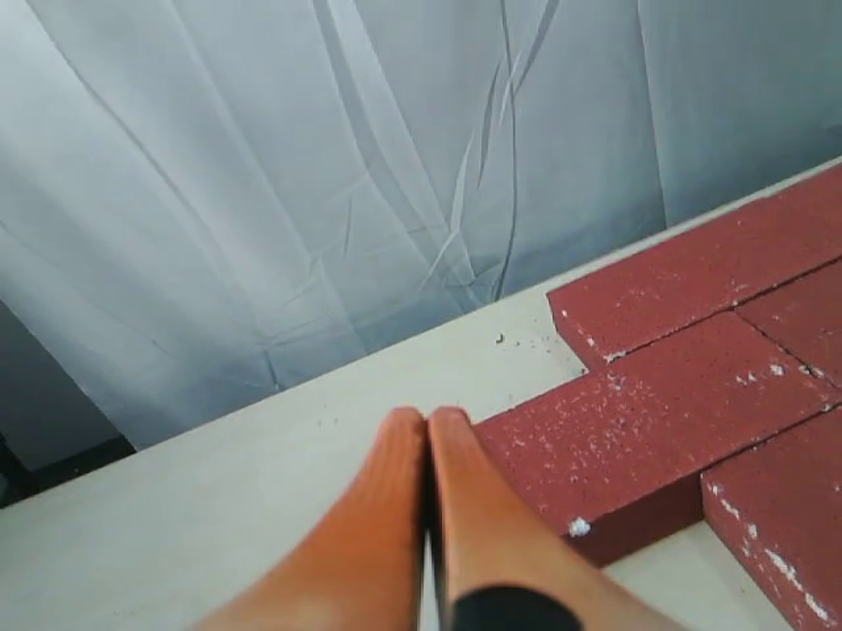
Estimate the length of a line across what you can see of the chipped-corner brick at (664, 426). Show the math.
Actual size ≈ 12.5 cm
Edge pixels: (630, 354), (700, 502)
Apparent size = √((700 − 630)² + (502 − 354)²) = 164 px
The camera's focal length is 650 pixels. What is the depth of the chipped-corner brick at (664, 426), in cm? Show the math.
Distance = focal length × actual size / apparent size = 650 × 12.5 / 164 = 49.5 cm
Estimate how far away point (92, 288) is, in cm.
69.3
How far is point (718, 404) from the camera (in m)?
0.458
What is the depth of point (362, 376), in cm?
69.7
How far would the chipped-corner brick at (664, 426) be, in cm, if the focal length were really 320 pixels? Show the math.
Distance = focal length × actual size / apparent size = 320 × 12.5 / 164 = 24.4 cm
